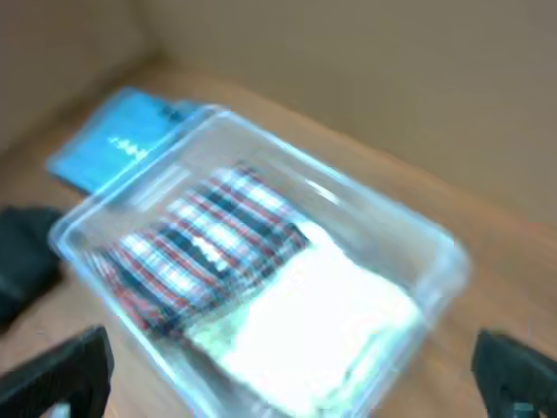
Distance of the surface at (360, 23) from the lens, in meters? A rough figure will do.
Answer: Depth: 0.46 m.
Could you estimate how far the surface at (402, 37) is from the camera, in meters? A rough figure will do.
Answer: About 0.43 m from the camera.
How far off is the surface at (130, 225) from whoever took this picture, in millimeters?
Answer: 521 mm, roughly.
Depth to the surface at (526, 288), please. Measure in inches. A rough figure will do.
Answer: It's 18 in away.
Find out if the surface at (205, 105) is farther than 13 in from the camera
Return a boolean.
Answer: true
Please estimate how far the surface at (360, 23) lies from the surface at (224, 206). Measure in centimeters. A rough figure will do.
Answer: Just about 29 cm.
